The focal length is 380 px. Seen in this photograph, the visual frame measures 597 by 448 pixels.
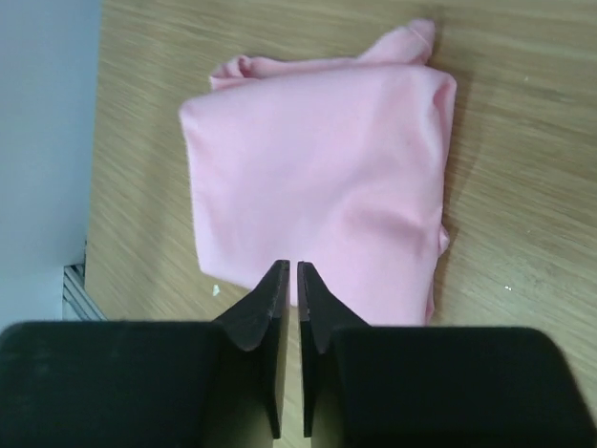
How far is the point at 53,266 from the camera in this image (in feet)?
2.385

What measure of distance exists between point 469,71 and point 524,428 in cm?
24.5

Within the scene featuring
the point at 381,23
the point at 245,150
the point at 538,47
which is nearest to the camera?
the point at 538,47

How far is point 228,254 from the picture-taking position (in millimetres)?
348

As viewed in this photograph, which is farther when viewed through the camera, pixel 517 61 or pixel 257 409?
pixel 517 61

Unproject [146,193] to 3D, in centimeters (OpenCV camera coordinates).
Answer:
(-20.5, -4.1, 50.3)

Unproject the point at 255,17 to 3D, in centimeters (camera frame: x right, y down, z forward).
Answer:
(-3.9, -18.7, 33.5)

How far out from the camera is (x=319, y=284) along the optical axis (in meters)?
0.114

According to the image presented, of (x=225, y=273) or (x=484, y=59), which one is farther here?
(x=225, y=273)

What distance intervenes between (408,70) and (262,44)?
0.163 m

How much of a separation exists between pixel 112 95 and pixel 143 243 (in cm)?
21.5

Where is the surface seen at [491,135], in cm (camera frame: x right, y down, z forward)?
(11.8, -5.4, 22.7)

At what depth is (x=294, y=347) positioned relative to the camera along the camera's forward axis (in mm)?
365

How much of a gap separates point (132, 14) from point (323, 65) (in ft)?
1.033

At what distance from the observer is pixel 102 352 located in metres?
0.033

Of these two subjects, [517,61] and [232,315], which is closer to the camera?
[232,315]

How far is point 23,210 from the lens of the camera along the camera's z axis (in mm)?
641

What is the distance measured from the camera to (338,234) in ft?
0.919

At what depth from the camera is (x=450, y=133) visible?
0.765 ft

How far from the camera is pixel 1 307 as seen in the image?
0.690 meters

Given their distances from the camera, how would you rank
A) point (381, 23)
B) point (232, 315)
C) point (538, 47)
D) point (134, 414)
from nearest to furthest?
point (134, 414), point (232, 315), point (538, 47), point (381, 23)

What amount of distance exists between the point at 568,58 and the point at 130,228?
1.753 ft
